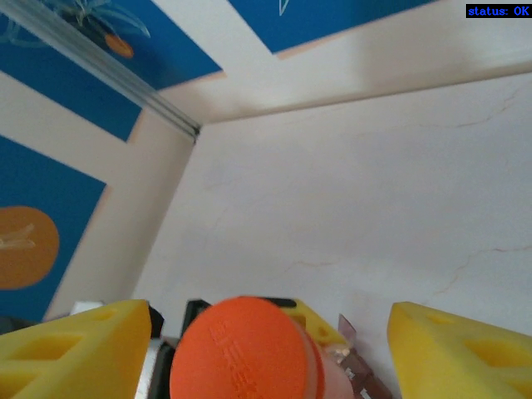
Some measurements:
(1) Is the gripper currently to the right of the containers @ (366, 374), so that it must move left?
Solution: no
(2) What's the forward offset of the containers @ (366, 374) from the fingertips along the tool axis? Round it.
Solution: 16 cm
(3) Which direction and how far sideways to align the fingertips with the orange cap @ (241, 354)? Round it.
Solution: left 1 cm
